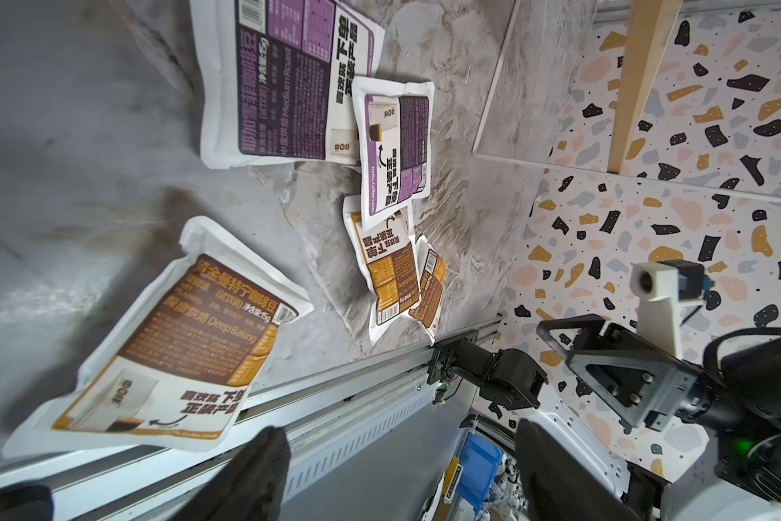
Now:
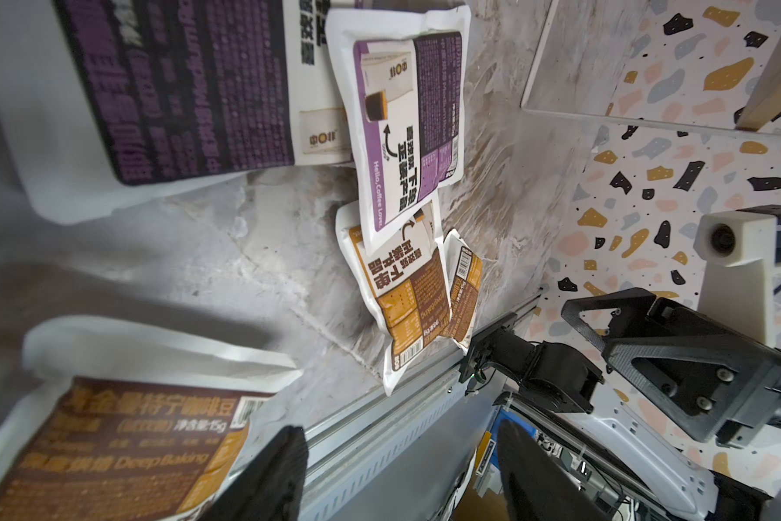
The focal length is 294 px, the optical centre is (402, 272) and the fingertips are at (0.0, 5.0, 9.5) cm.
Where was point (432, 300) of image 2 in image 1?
[406, 277]
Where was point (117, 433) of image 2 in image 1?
[215, 298]
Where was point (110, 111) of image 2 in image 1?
[245, 112]
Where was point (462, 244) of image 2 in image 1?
[429, 247]
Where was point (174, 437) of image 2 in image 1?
[241, 314]
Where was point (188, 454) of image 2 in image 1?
[246, 331]
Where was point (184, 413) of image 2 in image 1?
[249, 299]
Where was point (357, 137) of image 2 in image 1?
[363, 149]
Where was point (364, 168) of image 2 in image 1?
[365, 169]
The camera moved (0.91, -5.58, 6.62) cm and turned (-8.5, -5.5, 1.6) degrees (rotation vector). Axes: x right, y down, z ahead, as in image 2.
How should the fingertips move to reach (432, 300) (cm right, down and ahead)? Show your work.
Same point in image 1: (406, 277)
Lens distortion: small
Without the rotation = (406, 277) rotated by (8.5, 5.5, -1.6) degrees = (434, 233)
Parallax in y = 233 - 300 = -67 px
Pixels from centre = 233 - 272 = -39 px
Depth = (focal length × move down - pixels from centre × move ahead) / parallax = (294 × (-5.58) - (-39) × 6.62) / (-67) = (-1640.52 - (-258.18)) / (-67) = -1382.34 / (-67) = 20.6 cm
Right of the camera = (x - centre x) × depth / focal length = (432 - 402) × 20.6 / 294 = 2.1 cm
Down from the camera = (y - centre y) × depth / focal length = (300 - 272) × 20.6 / 294 = 2.0 cm
From the fingertips = (right, down, depth) - fingertips = (2.1, 2.0, 20.6) - (0.0, 5.0, 9.5) = (2.1, -3.0, 11.1) cm
Is that point where the fingertips would close? no
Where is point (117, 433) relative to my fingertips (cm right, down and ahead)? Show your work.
Same point in image 1: (215, 298)
Lens distortion: small
Without the rotation = (215, 298) rotated by (8.5, 5.5, -1.6) degrees = (253, 259)
Parallax in y = 259 - 433 = -174 px
Pixels from centre = 259 - 272 = -13 px
Depth = (focal length × move down - pixels from centre × move ahead) / parallax = (294 × (-5.58) - (-13) × 6.62) / (-174) = (-1640.52 - (-86.06)) / (-174) = -1554.46 / (-174) = 8.9 cm
Right of the camera ≈ -8.7 cm
Down from the camera ≈ 4.6 cm
From the fingertips = (right, down, depth) - fingertips = (-8.7, 4.6, 8.9) - (0.0, 5.0, 9.5) = (-8.7, -0.4, -0.6) cm
Is that point where the fingertips would close? no
